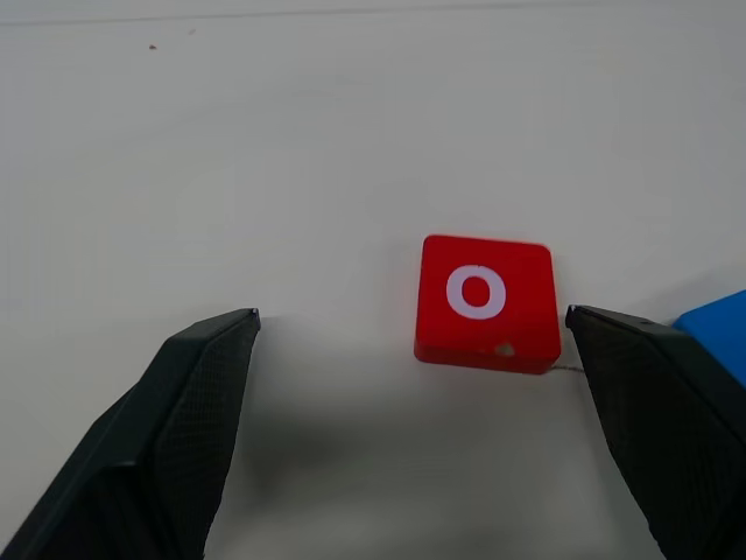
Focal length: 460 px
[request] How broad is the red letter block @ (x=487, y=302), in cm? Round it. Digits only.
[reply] 3
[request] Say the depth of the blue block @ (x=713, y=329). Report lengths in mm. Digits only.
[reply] 99
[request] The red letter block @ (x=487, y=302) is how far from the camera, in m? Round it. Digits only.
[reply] 0.10
